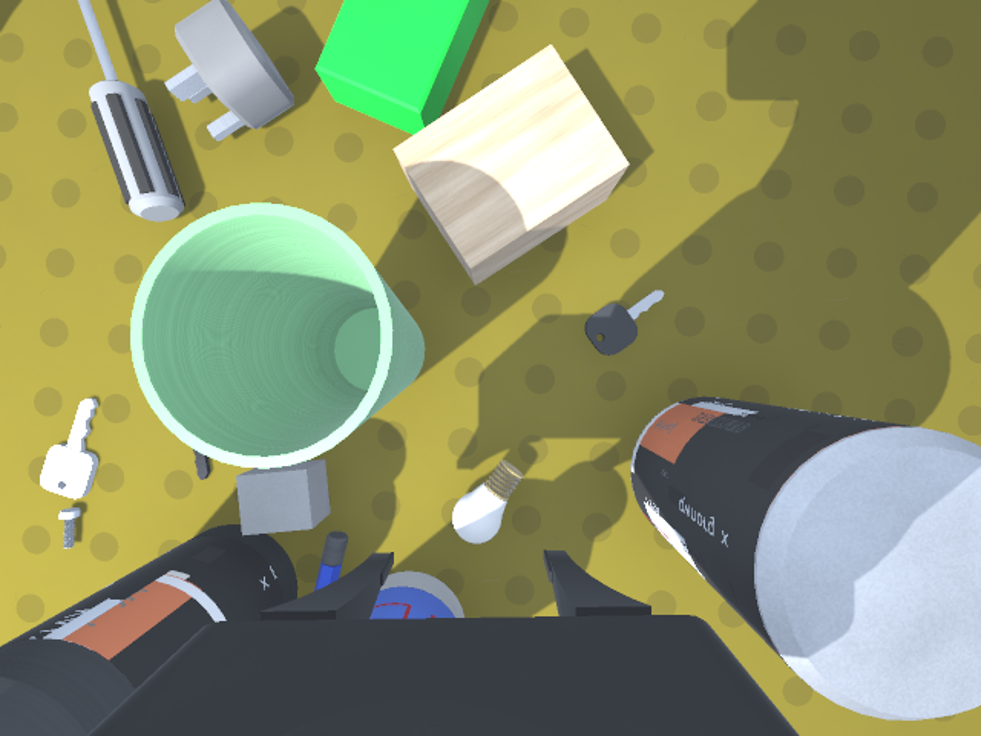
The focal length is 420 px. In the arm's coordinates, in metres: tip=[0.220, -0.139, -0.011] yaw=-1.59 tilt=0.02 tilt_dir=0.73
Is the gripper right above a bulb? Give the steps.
Bulb: pixel (486, 505)
Spot straight below the gripper: (473, 528)
Offset right in the image ≈ 0.007 m
Offset up in the image ≈ 0.009 m
Image right, in the arm's axes = (cos(yaw), sin(yaw)) = (cos(-1.59), sin(-1.59)) = (-0.019, -1.000)
Image up, in the arm's axes = (-sin(yaw), cos(yaw)) = (1.000, -0.019)
Move = offset right × image right + offset up × image up = 0.007 × (-0.019, -1.000) + 0.009 × (1.000, -0.019) = (0.009, -0.007) m
New position = tip + move = (0.220, -0.139) + (0.009, -0.007) = (0.229, -0.146) m
Distance to move = √(0.009² + (-0.007)²) = 0.011 m
Lined up (within 0.02 m)? 0.011 < 0.02, so yes
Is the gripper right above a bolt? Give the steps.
Bolt: pixel (69, 525)
Spot straight below the gripper: (473, 528)
Offset right in the image ≈ -0.204 m
Offset up in the image ≈ -0.004 m
Image right, in the arm's axes = (cos(yaw), sin(yaw)) = (cos(-1.59), sin(-1.59)) = (-0.019, -1.000)
Image up, in the arm's axes = (-sin(yaw), cos(yaw)) = (1.000, -0.019)
Move = offset right × image right + offset up × image up = -0.204 × (-0.019, -1.000) + (-0.004) × (1.000, -0.019) = (0.000, 0.204) m
New position = tip + move = (0.220, -0.139) + (0.000, 0.204) = (0.220, 0.065) m
Distance to move = √(0.000² + 0.204²) = 0.204 m
Lined up (within 0.02 m)? 0.204 ≥ 0.02, so no
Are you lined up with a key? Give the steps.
Key: pixel (616, 324)
Spot straight below the gripper: (473, 528)
Offset right in the image ≈ 0.071 m
Offset up in the image ≈ 0.092 m
Image right, in the arm's axes = (cos(yaw), sin(yaw)) = (cos(-1.59), sin(-1.59)) = (-0.019, -1.000)
Image up, in the arm's axes = (-sin(yaw), cos(yaw)) = (1.000, -0.019)
Move = offset right × image right + offset up × image up = 0.071 × (-0.019, -1.000) + 0.092 × (1.000, -0.019) = (0.091, -0.073) m
New position = tip + move = (0.220, -0.139) + (0.091, -0.073) = (0.311, -0.212) m
Distance to move = √(0.091² + (-0.073)²) = 0.117 m
Lined up (within 0.02 m)? 0.117 ≥ 0.02, so no
